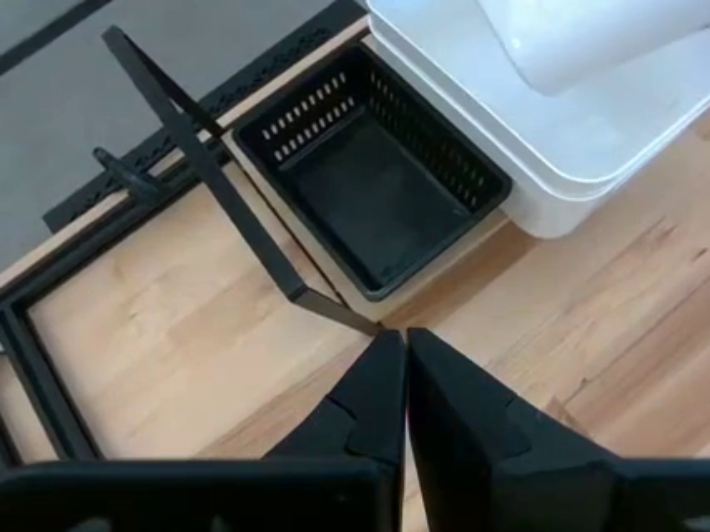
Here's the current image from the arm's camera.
(1) When you look at this photo, can you tell me which of the two, the point at x=468, y=451 or the point at x=288, y=379, is positioned farther away from the camera that took it? Answer in a sentence.
Solution: Given the point at x=468, y=451 and the point at x=288, y=379, the farther one from the lens is the point at x=288, y=379.
(2) Find which of the point at x=389, y=288 and the point at x=384, y=517 lies farther from the camera. Answer in a sentence.
Solution: As for the point at x=389, y=288 and the point at x=384, y=517, the farther away is the point at x=389, y=288.
(3) Let me check the distance from the point at x=288, y=379 to the point at x=389, y=288. Measure in inches. Answer in a sentence.
Solution: The segment joining the point at x=288, y=379 and the point at x=389, y=288 has a length of 5.5 inches.
